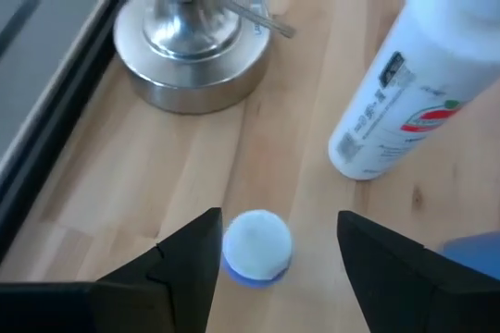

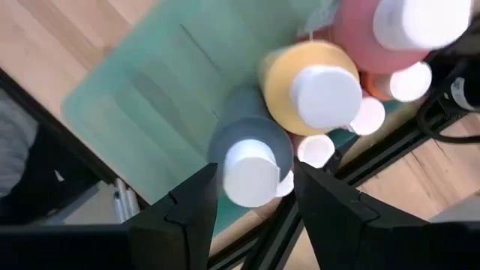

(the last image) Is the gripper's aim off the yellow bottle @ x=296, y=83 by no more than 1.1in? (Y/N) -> N.
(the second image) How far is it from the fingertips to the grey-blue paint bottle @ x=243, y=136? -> 1in.
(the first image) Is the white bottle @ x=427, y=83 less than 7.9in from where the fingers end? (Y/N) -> Y.
